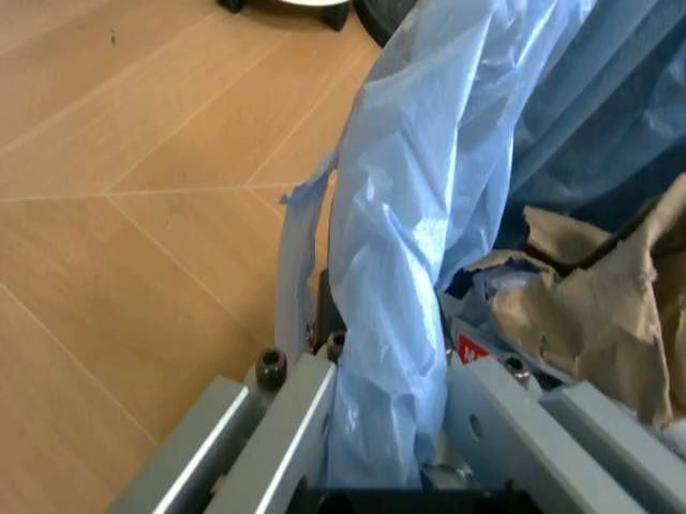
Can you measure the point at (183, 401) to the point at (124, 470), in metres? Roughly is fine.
approx 0.07 m
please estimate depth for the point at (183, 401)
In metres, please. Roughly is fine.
Its depth is about 0.41 m.
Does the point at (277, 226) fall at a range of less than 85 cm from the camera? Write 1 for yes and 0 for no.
1
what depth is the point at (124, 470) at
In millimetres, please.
365 mm, roughly.
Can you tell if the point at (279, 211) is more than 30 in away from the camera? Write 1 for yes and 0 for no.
0
